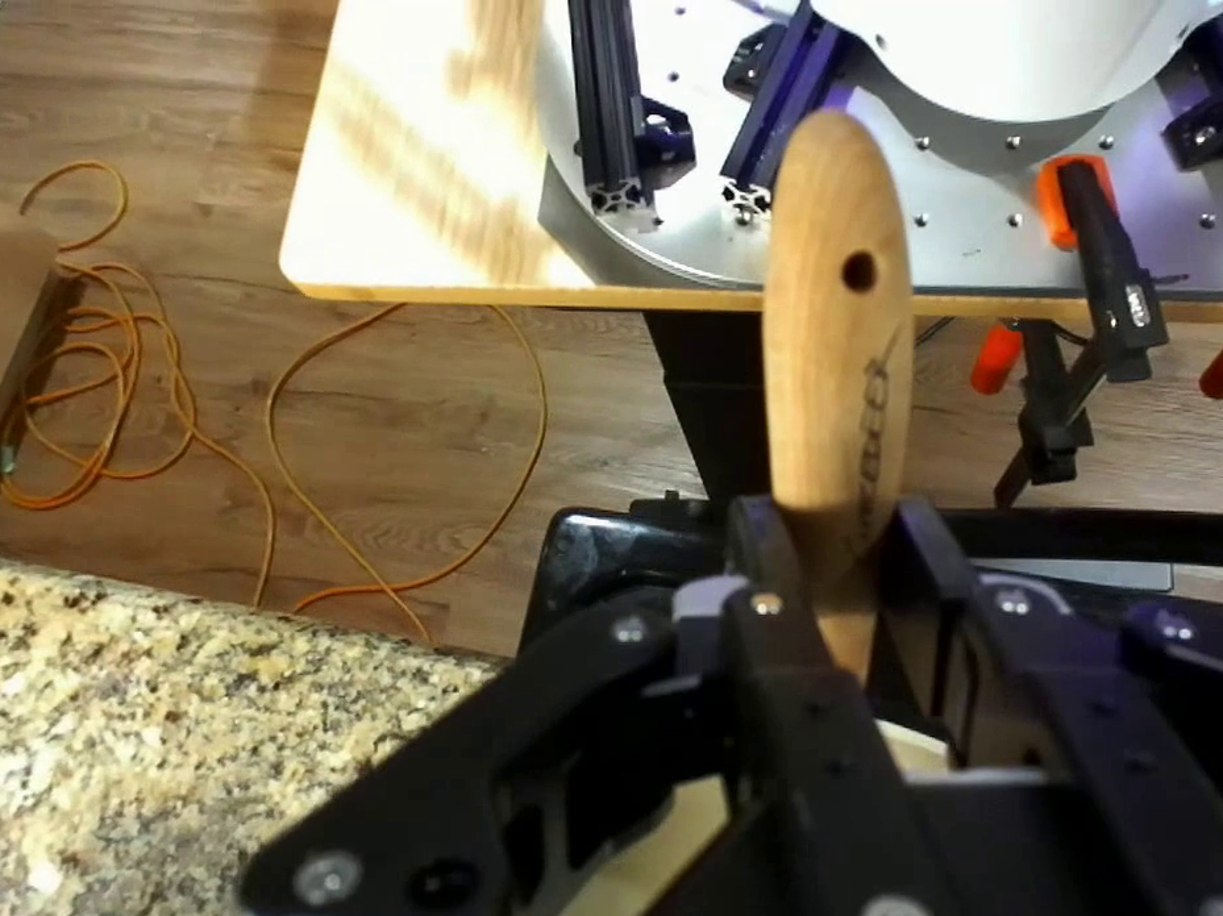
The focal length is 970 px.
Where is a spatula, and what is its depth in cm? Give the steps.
Pixel: (836, 375)
Edge pixels: (766, 394), (911, 394)
Apparent span = 911 - 766 = 145 px
Real span: about 2.3 cm
Depth = focal length * real span / apparent span = 970 * 2.3 / 145 = 15.4 cm
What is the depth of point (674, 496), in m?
1.335
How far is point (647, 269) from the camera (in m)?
0.455
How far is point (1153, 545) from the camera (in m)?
0.433
